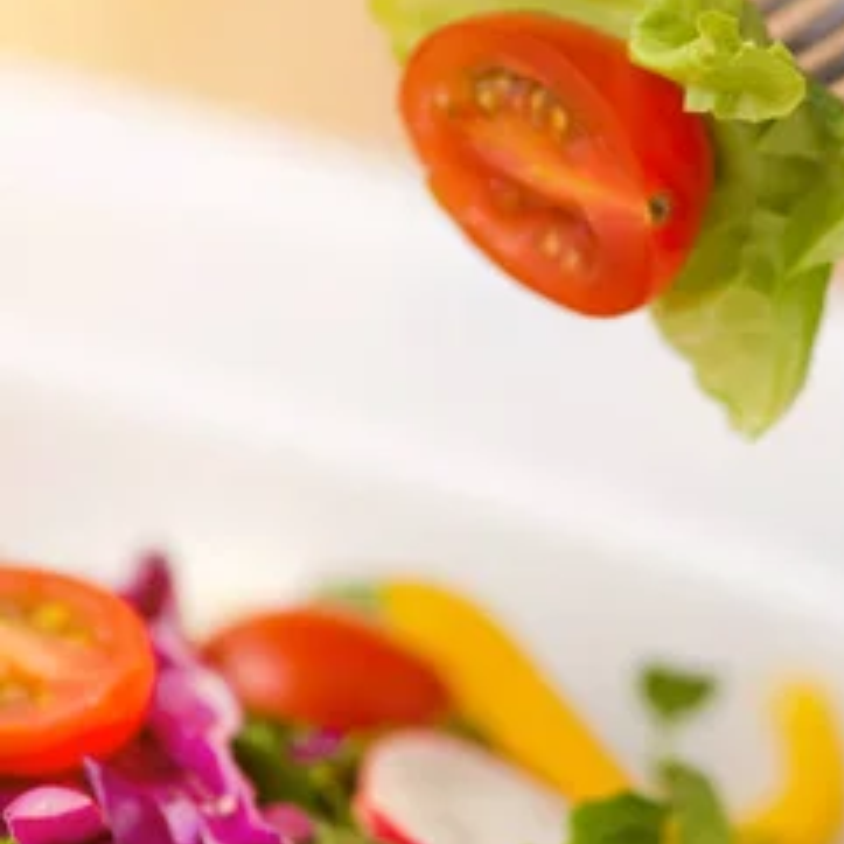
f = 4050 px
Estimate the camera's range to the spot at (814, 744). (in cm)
42.6 centimetres

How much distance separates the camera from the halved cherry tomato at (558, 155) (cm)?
36.7 centimetres

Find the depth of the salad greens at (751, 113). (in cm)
35.6 centimetres

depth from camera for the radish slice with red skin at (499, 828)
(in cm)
40.0 centimetres

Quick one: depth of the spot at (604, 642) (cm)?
44.2 centimetres

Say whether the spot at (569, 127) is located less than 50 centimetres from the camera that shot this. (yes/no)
yes

